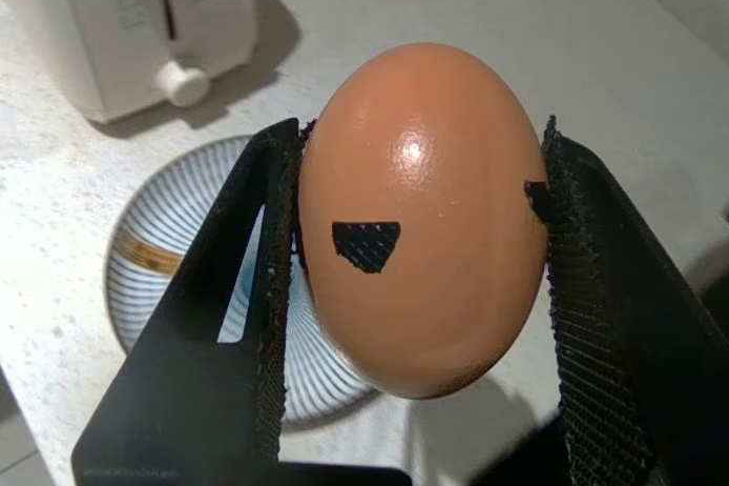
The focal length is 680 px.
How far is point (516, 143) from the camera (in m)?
0.101
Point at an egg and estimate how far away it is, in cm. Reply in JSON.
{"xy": [424, 241], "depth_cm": 9.3}
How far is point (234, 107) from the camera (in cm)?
48.2
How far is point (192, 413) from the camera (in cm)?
6.9
